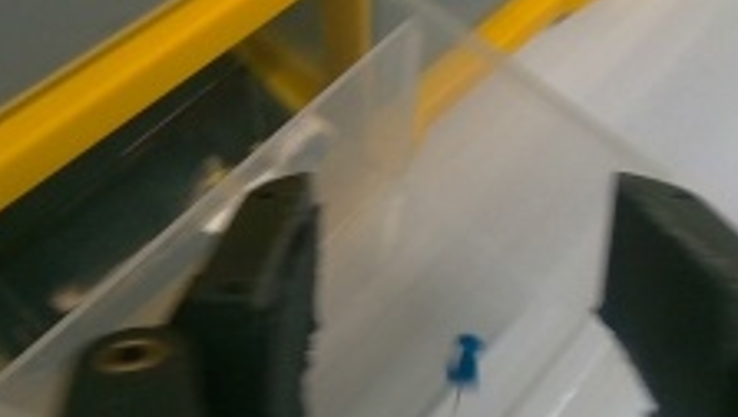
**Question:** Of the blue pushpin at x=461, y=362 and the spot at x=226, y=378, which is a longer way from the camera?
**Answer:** The blue pushpin at x=461, y=362, I'd say.

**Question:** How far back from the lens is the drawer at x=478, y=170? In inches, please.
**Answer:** It's 10.2 inches away.

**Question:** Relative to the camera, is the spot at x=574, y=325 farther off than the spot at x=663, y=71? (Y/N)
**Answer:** N.

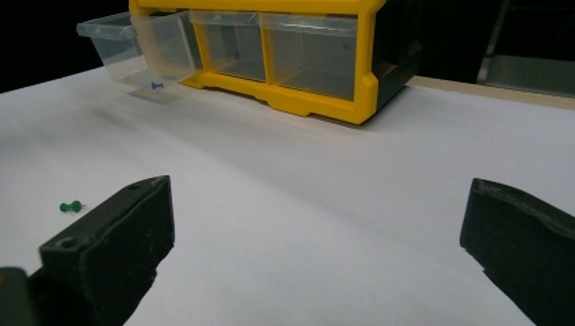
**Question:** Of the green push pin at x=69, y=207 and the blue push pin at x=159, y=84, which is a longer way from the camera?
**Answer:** The blue push pin, I'd say.

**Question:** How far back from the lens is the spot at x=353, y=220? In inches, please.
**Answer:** It's 8.0 inches away.

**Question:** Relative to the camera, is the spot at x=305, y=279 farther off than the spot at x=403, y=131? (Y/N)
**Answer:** N.

